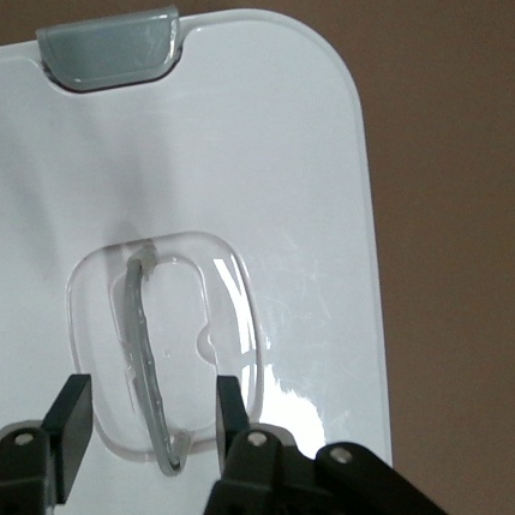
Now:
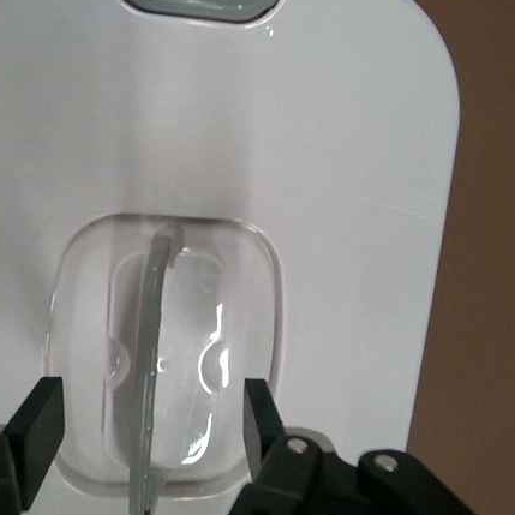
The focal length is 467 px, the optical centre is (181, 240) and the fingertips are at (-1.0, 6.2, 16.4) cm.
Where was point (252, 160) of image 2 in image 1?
[194, 181]
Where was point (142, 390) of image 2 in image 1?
[144, 380]
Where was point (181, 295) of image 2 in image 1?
[168, 296]
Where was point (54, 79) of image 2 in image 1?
[27, 158]
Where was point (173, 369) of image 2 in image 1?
[174, 354]
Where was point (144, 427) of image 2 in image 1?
[154, 407]
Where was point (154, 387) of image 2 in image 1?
[155, 375]
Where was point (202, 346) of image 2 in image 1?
[193, 332]
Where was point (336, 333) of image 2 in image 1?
[300, 299]
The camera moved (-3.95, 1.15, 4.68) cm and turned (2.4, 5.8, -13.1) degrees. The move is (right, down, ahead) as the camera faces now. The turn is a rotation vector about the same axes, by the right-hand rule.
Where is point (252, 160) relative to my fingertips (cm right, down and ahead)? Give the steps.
Match in image 1: (194, 181)
Lens distortion: small
Corrected for the turn = (194, 181) rotated by (-2.4, -5.8, 13.1) degrees = (158, 200)
Parallax in x = 158 - 252 = -94 px
Pixels from centre = 158 - 181 = -23 px
Depth = (focal length * move right - pixels from centre * move ahead) / parallax = (467 * (-3.95) - (-23) * 4.68) / (-94) = (-1844.65 - (-107.64)) / (-94) = -1737.01 / (-94) = 18.5 cm
Right of the camera = (x - centre x) * depth / focal length = (252 - 181) * 18.5 / 467 = 2.8 cm
Down from the camera = (y - centre y) * depth / focal length = (160 - 240) * 18.5 / 467 = -3.2 cm
Offset = (right, down, depth) - fingertips = (2.8, -3.2, 18.5) - (-1.0, 6.2, 16.4) = (3.8, -9.4, 2.1) cm
Between the fingers? no
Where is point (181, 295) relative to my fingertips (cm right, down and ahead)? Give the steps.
Match in image 1: (168, 296)
Lens distortion: small
Corrected for the turn = (168, 296) rotated by (-2.4, -5.8, 13.1) degrees = (106, 307)
Parallax in x = 106 - 181 = -75 px
Pixels from centre = 106 - 181 = -75 px
Depth = (focal length * move right - pixels from centre * move ahead) / parallax = (467 * (-3.95) - (-75) * 4.68) / (-75) = (-1844.65 - (-351)) / (-75) = -1493.65 / (-75) = 19.9 cm
Right of the camera = (x - centre x) * depth / focal length = (181 - 181) * 19.9 / 467 = 0.0 cm
Down from the camera = (y - centre y) * depth / focal length = (295 - 240) * 19.9 / 467 = 2.3 cm
Offset = (right, down, depth) - fingertips = (0.0, 2.3, 19.9) - (-1.0, 6.2, 16.4) = (1.0, -3.9, 3.5) cm
Between the fingers? no
